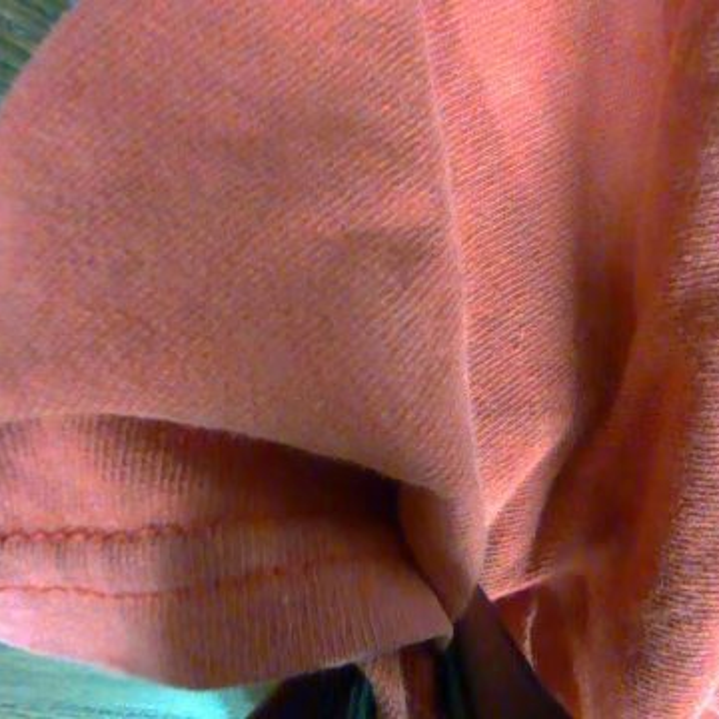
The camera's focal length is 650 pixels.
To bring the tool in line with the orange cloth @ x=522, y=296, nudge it right.
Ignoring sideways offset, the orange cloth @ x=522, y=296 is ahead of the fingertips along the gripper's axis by 0.02m.
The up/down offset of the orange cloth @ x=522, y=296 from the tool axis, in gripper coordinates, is 0.04m up.
